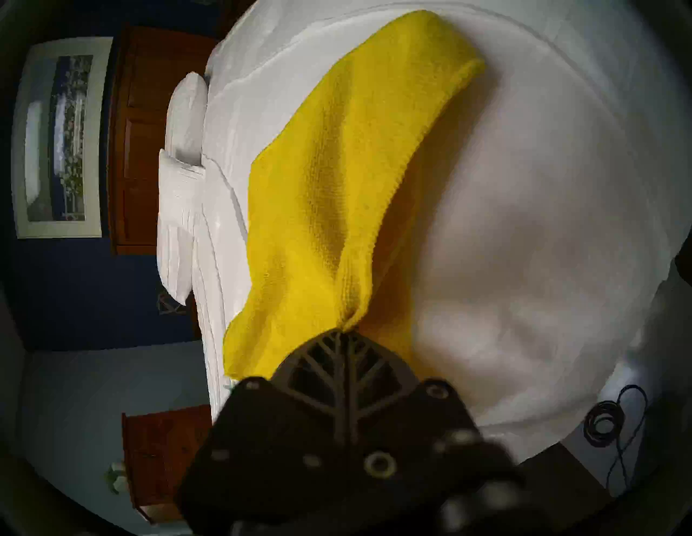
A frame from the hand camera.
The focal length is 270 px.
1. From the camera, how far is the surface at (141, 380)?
2080 millimetres
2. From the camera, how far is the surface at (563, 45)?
80 millimetres
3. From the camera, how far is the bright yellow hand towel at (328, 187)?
133 millimetres
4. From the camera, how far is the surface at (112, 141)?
1461 millimetres
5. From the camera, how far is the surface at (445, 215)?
115 millimetres
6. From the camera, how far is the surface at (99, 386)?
1873 millimetres
